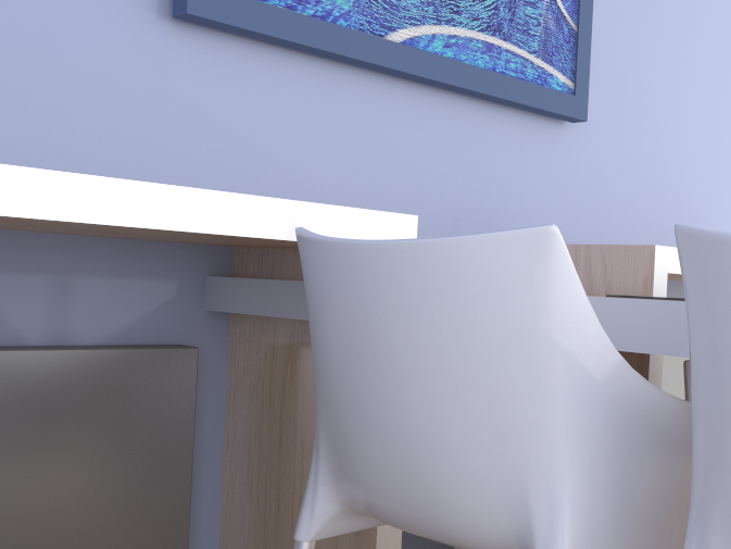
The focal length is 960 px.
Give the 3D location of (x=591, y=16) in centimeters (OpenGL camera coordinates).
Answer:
(62, 71, -262)

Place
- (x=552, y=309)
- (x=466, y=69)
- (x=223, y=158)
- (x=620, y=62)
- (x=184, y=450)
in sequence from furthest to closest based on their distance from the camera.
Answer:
(x=620, y=62) → (x=466, y=69) → (x=223, y=158) → (x=184, y=450) → (x=552, y=309)

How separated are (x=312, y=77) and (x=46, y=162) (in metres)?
0.62

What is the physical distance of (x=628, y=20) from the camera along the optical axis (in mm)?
2862

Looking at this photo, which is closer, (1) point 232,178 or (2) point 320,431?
(2) point 320,431

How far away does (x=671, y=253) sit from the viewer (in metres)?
2.20

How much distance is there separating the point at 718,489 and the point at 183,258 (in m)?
1.24

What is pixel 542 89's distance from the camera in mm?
2483

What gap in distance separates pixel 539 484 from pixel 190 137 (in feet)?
3.65

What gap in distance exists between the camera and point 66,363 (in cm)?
164

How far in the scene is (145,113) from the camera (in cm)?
181

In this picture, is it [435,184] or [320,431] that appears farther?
[435,184]

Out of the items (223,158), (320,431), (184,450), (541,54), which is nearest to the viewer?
(320,431)

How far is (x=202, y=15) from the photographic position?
71.1 inches

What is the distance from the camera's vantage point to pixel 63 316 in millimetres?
1721

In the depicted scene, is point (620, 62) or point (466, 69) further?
point (620, 62)

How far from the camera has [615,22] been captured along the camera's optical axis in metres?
2.82

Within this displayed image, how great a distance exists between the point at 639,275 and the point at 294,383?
881 millimetres

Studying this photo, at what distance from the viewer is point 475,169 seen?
2.42 metres

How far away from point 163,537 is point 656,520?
3.23 ft

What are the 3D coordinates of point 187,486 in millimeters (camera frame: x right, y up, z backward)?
(-328, -392, -1802)

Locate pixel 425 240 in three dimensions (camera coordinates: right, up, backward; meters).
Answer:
(0.07, 0.04, -1.05)

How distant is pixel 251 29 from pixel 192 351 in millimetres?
625
